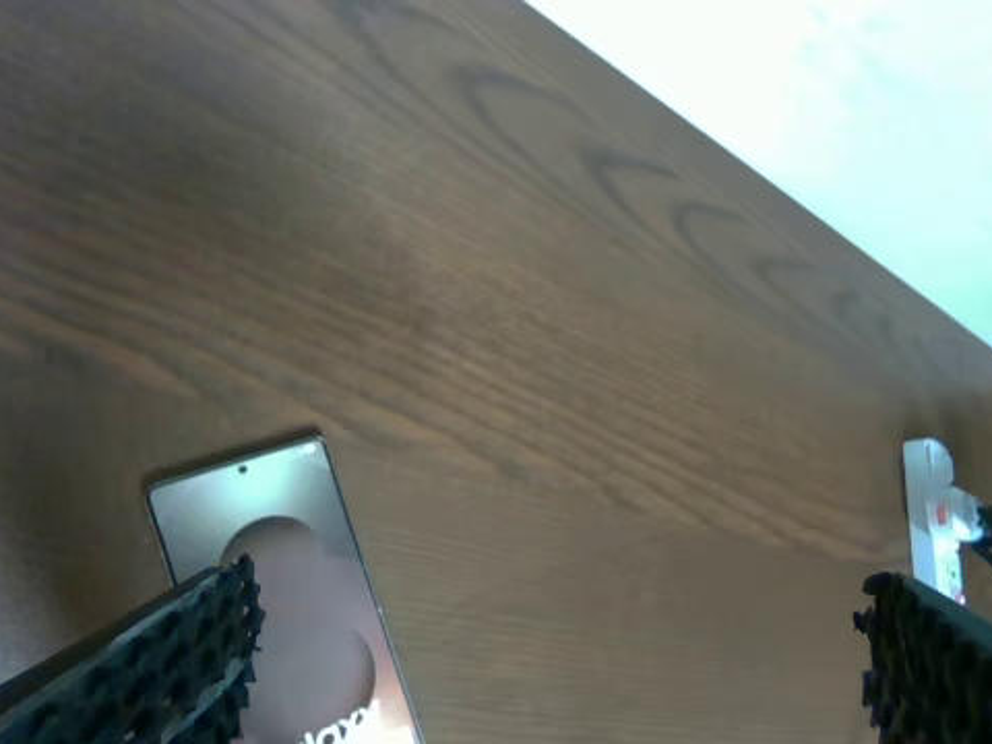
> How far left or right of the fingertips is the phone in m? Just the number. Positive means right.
-0.148
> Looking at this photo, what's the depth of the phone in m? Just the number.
0.306
